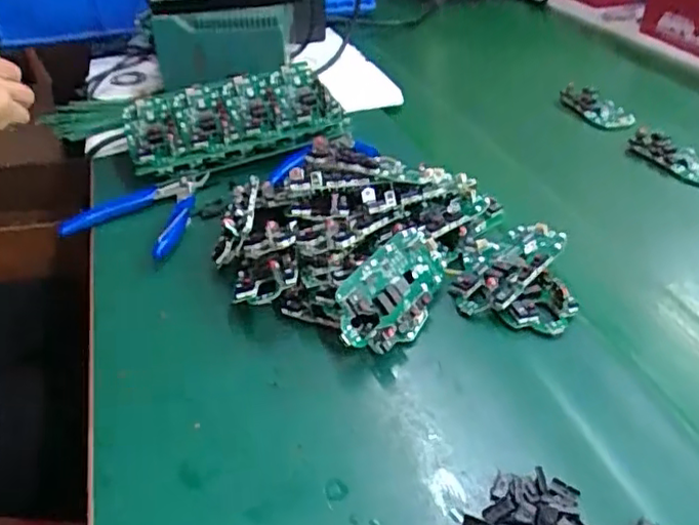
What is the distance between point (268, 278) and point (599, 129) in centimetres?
42.8

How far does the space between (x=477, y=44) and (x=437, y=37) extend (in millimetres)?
113

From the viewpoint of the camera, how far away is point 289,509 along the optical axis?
314 millimetres

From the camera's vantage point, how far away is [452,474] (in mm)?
318

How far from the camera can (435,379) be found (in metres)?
0.373

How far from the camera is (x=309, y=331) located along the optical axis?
1.339ft

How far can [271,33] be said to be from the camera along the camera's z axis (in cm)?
74.6

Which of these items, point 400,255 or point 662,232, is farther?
point 662,232

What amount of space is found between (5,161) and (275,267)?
0.882 m

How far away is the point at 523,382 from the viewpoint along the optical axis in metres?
0.365

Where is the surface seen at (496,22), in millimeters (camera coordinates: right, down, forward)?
(247, -404, 1083)

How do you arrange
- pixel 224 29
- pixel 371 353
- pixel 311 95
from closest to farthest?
1. pixel 371 353
2. pixel 311 95
3. pixel 224 29

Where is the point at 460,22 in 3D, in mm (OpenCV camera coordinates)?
(176, -381, 1021)

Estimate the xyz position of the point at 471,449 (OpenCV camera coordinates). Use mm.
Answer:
(63, 95, 329)

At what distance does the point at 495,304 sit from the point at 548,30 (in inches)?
34.58

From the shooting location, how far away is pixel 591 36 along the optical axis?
1016mm

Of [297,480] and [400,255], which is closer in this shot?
[297,480]

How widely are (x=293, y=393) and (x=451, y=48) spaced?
87.1 centimetres

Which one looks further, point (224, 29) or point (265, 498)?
point (224, 29)

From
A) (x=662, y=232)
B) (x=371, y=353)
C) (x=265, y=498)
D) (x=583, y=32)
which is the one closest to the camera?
(x=265, y=498)

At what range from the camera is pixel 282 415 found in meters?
0.360

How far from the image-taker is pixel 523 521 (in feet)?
0.942

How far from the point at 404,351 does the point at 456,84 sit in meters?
0.923
